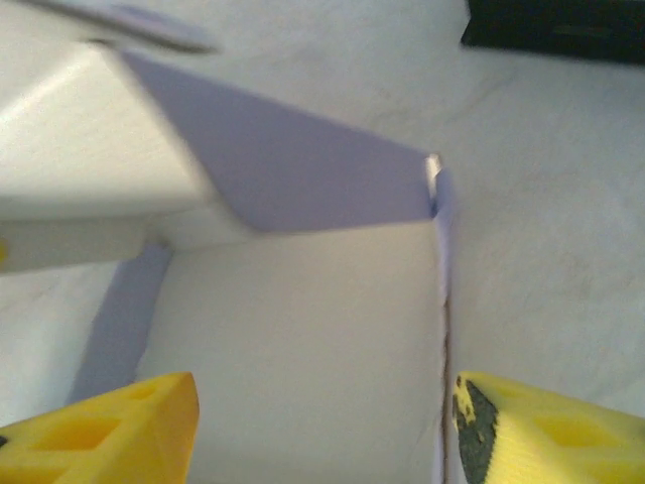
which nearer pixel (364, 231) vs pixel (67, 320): pixel (364, 231)
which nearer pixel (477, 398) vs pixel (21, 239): pixel (477, 398)
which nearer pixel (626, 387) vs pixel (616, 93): pixel (626, 387)
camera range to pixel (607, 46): 17.5 cm
